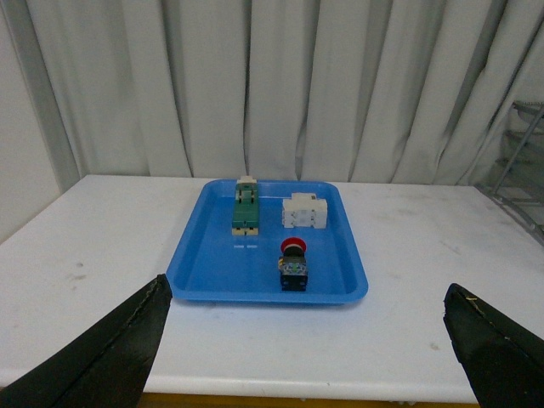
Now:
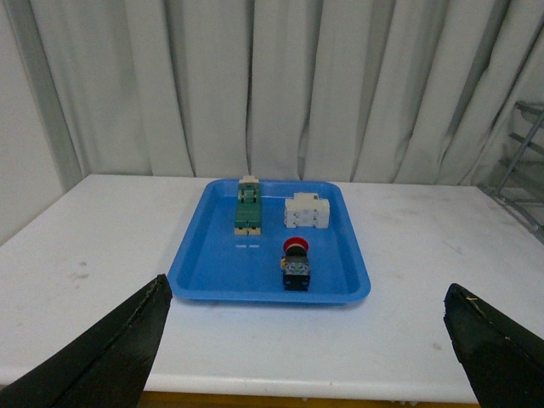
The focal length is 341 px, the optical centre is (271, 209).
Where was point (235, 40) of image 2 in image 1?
[232, 40]
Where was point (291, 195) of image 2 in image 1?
[288, 196]
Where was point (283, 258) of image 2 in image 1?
[281, 259]
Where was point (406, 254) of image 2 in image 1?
[404, 254]
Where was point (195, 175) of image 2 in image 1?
[192, 175]
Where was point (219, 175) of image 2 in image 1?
[217, 175]
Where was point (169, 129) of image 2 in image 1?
[167, 129]
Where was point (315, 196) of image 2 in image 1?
[313, 196]
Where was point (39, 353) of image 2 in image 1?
[36, 354]
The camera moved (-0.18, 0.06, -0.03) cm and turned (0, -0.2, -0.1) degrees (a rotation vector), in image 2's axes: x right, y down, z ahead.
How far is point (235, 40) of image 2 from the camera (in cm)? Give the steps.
Same point in image 1: (232, 40)
Lens distortion: small
Without the rotation = (232, 40) rotated by (0, 0.2, 0.1) degrees = (234, 40)
Shift in x = 234 - 235 = -1 px, too small to triangulate
Estimated depth ≈ 58.3 cm
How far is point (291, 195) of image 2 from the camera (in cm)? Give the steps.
Same point in image 1: (288, 196)
Lens distortion: small
Without the rotation = (288, 196) rotated by (0, 0.2, 0.1) degrees = (289, 196)
Shift in x = 289 - 291 = -2 px, too small to triangulate
Estimated depth ≈ 68.1 cm
